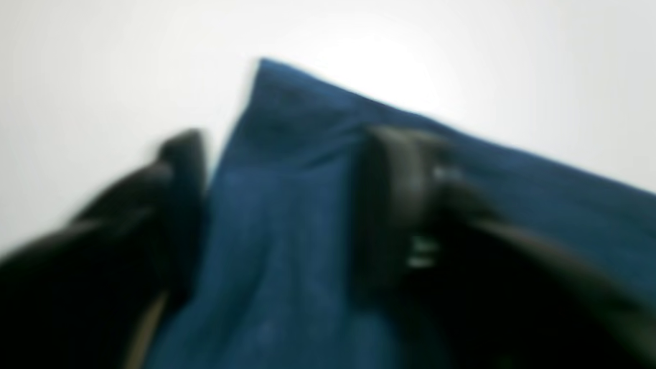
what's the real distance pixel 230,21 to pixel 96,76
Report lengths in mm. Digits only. 50
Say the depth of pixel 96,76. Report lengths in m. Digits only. 0.125
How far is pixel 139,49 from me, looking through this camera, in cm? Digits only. 12.9
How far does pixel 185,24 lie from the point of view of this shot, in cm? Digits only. 13.2
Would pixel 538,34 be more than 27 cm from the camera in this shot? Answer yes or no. No.
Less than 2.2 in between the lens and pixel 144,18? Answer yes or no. No.
